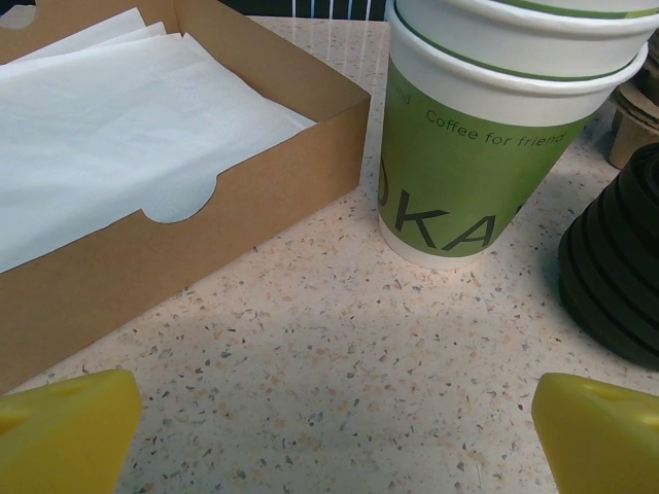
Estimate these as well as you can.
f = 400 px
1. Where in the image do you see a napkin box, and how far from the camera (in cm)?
x=154, y=184, 20.7 centimetres
